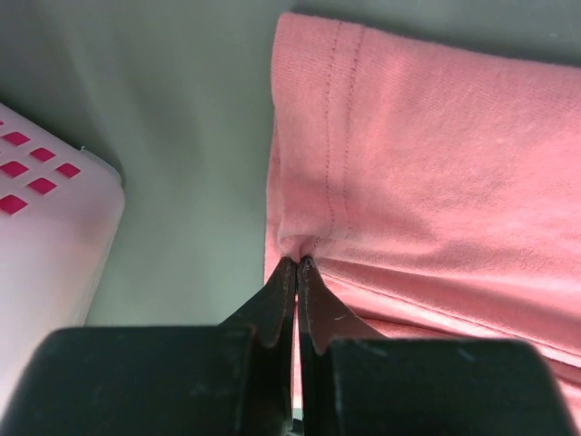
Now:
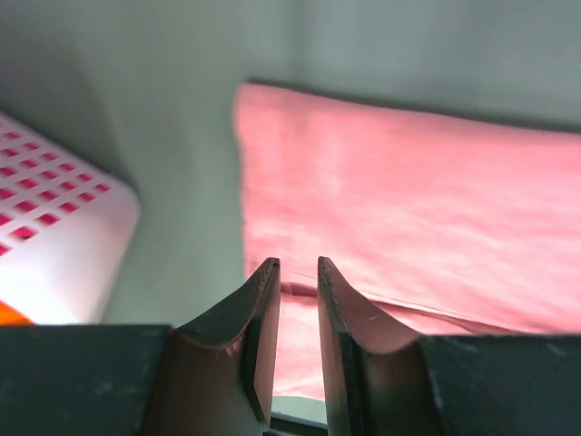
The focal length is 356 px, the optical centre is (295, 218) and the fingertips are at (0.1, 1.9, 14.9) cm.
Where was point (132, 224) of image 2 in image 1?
[115, 220]
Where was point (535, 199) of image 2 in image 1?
out of view
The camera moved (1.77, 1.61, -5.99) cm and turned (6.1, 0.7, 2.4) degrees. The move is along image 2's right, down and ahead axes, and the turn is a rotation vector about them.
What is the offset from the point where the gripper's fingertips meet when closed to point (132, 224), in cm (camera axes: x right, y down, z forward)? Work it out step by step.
Match in image 1: (115, 220)
Lens distortion: small
Corrected for the turn = (115, 220) rotated by (-6.1, -0.7, -2.4) degrees = (109, 266)
Parallax in y = 266 - 224 = 42 px
Pixels from centre = 266 - 218 = 48 px
Depth = (focal length · move down - pixels from centre · move ahead) / parallax = (356 · 1.61 - 48 · (-5.99)) / 42 = (573.16 - (-287.52)) / 42 = 860.68 / 42 = 20.5 cm
Right of the camera = (x - centre x) · depth / focal length = (132 - 295) · 20.5 / 356 = -9.4 cm
Down from the camera = (y - centre y) · depth / focal length = (224 - 218) · 20.5 / 356 = 0.3 cm
From the fingertips = (right, down, depth) - fingertips = (-9.4, 0.3, 20.5) - (0.1, 1.9, 14.9) = (-9.5, -1.6, 5.6) cm
Between the fingers? no
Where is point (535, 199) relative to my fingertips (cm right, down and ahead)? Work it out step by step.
Match in image 1: out of view, so can't triangulate
Depth ≈ 16.2 cm
Right of the camera ≈ 11.1 cm
Down from the camera ≈ -0.9 cm
From the fingertips = (right, down, depth) - fingertips = (11.1, -0.9, 16.2) - (0.1, 1.9, 14.9) = (11.0, -2.8, 1.3) cm
Between the fingers? no
